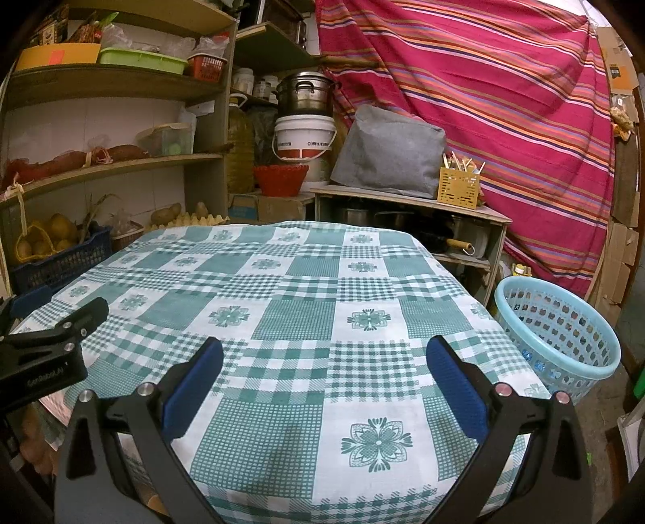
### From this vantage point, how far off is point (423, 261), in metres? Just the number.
0.433

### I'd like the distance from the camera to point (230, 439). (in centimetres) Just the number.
13.0

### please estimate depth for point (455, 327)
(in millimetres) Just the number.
249

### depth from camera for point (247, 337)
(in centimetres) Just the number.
23.8

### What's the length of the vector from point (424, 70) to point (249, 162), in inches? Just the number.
38.9

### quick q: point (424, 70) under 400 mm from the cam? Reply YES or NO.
NO

